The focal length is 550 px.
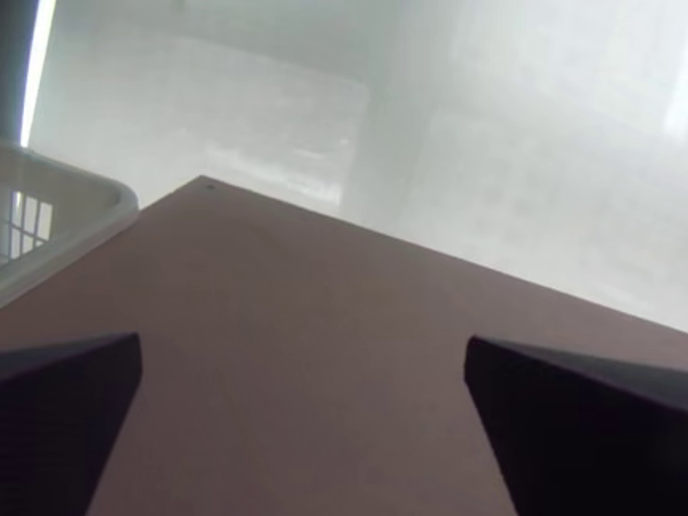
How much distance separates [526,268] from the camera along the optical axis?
700 millimetres

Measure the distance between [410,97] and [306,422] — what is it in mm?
467

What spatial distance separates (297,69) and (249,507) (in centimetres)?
55.4

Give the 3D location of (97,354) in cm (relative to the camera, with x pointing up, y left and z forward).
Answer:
(-1.7, 4.1, 8.4)

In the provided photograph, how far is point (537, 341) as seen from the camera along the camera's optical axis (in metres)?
0.448

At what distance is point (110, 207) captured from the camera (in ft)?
1.506

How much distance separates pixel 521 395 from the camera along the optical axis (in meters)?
0.089

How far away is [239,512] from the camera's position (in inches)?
8.89

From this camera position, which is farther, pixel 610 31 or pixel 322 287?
pixel 610 31

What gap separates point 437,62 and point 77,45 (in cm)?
51.7

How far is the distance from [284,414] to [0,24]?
0.820 metres

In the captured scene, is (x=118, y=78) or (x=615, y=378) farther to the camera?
(x=118, y=78)

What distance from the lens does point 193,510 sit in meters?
0.218

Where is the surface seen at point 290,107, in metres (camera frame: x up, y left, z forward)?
(0.191, 0.067, 0.678)

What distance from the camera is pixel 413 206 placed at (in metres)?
0.697

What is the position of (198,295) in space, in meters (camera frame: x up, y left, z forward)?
(-0.027, 0.102, 0.378)

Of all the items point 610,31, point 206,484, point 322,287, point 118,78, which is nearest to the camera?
point 206,484

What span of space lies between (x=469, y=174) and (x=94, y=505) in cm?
57.7

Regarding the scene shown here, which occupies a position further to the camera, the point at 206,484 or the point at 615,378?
the point at 206,484

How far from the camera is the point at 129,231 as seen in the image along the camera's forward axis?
1.412 ft

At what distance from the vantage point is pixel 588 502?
6.9cm

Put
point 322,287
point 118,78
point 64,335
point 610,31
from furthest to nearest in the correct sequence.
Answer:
point 118,78, point 610,31, point 322,287, point 64,335

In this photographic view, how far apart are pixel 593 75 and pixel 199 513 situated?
62.5 cm
